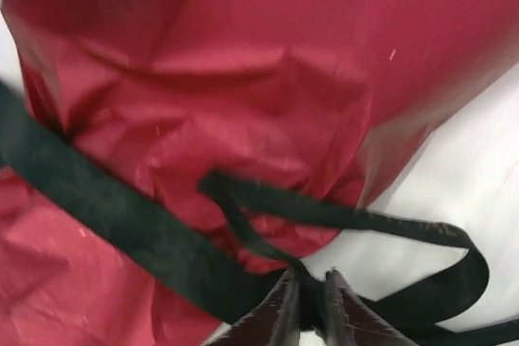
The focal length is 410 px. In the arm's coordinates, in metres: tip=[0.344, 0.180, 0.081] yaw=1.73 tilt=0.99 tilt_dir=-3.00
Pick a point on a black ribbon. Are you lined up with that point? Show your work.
Black ribbon: pixel (105, 220)
Spot straight below the gripper: (309, 276)
Offset right in the picture ≈ -0.091 m
Offset up in the picture ≈ 0.024 m
Picture right, in the arm's axes = (cos(yaw), sin(yaw)) = (cos(1.73), sin(1.73)) = (-0.159, 0.987)
Picture up, in the arm's axes = (-sin(yaw), cos(yaw)) = (-0.987, -0.159)
Move = offset right × picture right + offset up × picture up = -0.091 × (-0.159, 0.987) + 0.024 × (-0.987, -0.159) = (-0.009, -0.094) m
New position = tip + move = (0.344, 0.180) + (-0.009, -0.094) = (0.335, 0.086) m
Length of the move = √((-0.009)² + (-0.094)²) = 0.094 m
Lined up (within 0.02 m)? 0.094 ≥ 0.02, so no
